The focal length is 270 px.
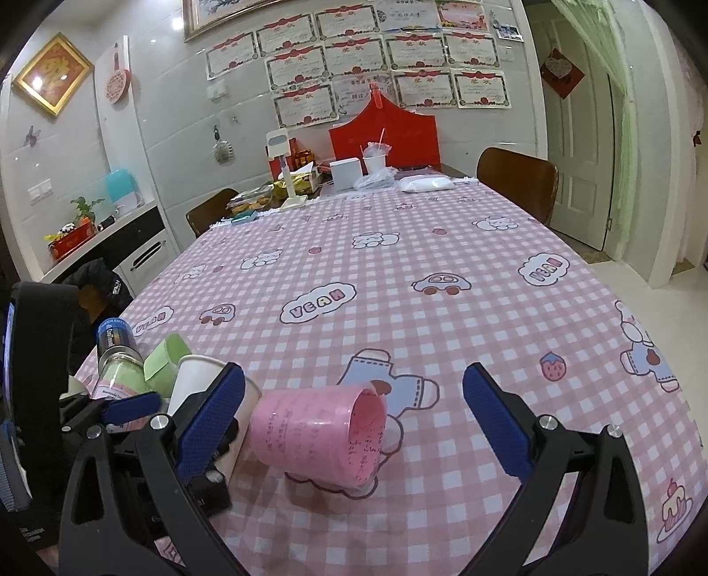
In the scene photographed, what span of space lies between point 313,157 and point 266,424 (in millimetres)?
1133

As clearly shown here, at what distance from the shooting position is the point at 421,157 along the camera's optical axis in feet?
3.116

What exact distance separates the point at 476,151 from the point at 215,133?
4.152 feet

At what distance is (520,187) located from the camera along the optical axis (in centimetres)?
62.6

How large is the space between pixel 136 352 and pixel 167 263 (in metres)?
1.377

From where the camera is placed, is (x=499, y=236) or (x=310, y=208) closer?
(x=499, y=236)

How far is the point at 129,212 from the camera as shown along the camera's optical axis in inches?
42.37

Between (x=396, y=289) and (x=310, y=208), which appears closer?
(x=396, y=289)

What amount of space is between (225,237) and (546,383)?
0.717m

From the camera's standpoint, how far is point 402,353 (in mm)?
237

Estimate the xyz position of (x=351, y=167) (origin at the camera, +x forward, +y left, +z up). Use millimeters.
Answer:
(783, 6, 373)

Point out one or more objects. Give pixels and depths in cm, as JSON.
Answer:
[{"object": "clutter", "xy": [354, 172], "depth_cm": 79.4}, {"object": "checked tablecloth", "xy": [398, 274], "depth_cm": 34.7}, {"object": "pink cup", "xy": [319, 437], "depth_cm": 12.7}]

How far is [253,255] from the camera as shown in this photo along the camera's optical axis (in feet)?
1.646

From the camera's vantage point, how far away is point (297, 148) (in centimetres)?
109.8

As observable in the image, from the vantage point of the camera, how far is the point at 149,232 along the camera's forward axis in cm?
117.9

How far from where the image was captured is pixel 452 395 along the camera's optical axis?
191 millimetres

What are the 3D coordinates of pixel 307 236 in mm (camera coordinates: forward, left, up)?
(527, 90, 103)

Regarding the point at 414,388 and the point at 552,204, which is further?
the point at 552,204
